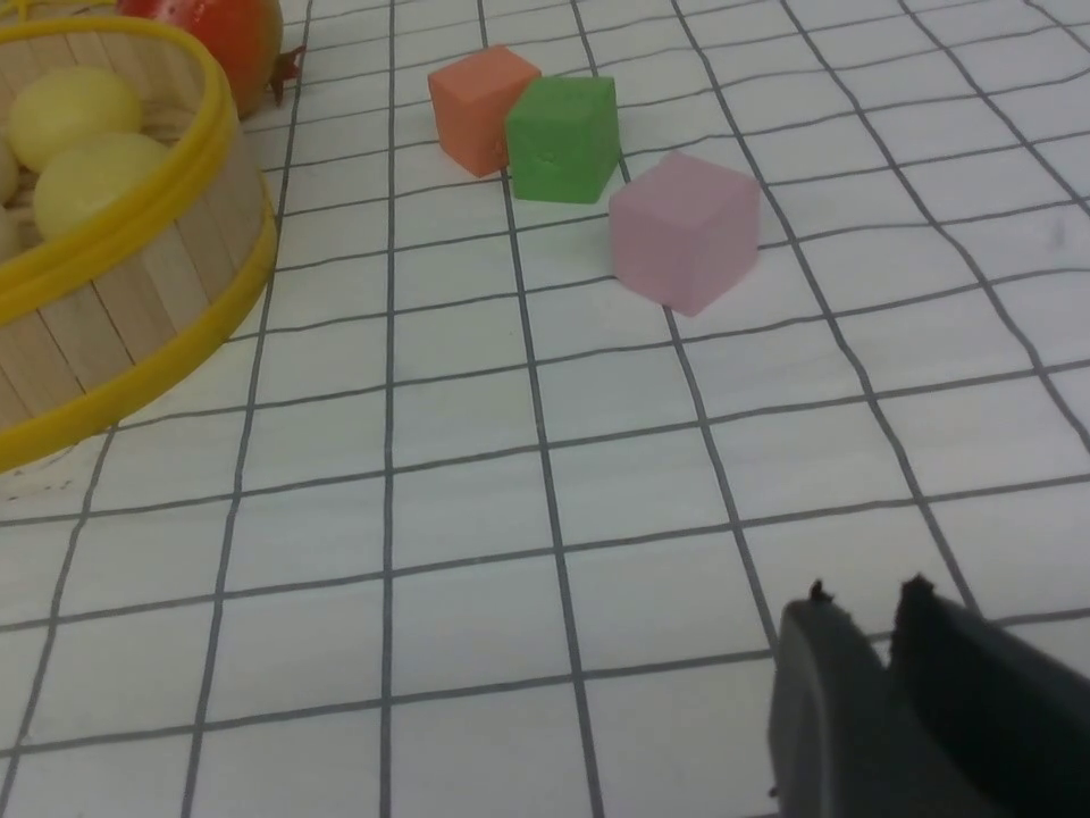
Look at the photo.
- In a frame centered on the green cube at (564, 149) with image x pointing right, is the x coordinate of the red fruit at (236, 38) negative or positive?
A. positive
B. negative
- B.
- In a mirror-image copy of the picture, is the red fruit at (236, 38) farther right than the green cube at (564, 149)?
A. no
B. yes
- B.
